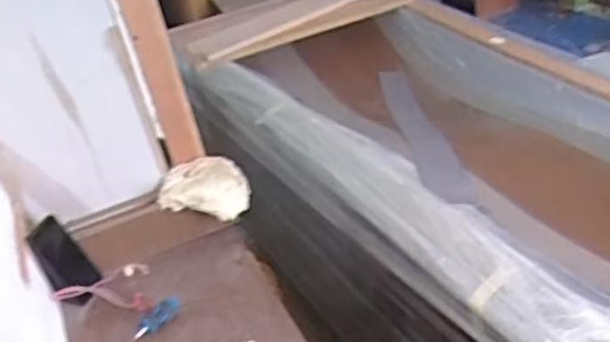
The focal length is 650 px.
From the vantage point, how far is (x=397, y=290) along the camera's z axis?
1162 millimetres

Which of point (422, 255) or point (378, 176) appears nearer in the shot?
point (422, 255)

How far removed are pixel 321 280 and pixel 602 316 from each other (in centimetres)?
72.2

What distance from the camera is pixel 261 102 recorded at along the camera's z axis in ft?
5.38

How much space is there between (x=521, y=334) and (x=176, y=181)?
0.71 m

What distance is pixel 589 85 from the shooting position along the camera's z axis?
1.54 metres

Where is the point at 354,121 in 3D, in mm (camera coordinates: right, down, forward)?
(128, -127, 1664)

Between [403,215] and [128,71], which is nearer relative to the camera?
[403,215]

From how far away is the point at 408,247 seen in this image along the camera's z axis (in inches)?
41.61

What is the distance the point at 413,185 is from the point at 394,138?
347mm

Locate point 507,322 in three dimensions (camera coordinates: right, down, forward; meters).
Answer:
(0.282, 0.211, 0.880)

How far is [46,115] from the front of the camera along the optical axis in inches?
47.30

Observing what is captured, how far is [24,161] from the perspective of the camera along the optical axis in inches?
47.35

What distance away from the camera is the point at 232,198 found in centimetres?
126.3

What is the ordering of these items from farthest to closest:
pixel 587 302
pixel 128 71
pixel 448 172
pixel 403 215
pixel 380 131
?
pixel 380 131, pixel 448 172, pixel 128 71, pixel 403 215, pixel 587 302

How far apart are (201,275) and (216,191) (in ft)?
0.54

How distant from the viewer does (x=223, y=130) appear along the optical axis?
71.37 inches

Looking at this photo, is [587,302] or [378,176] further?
[378,176]

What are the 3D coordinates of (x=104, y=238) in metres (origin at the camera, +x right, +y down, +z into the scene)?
(-0.368, 0.126, 1.241)

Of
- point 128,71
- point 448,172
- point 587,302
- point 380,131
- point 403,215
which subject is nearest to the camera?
point 587,302

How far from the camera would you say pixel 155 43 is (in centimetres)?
118.4

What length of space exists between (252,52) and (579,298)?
4.516 feet

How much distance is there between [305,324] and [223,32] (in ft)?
3.25
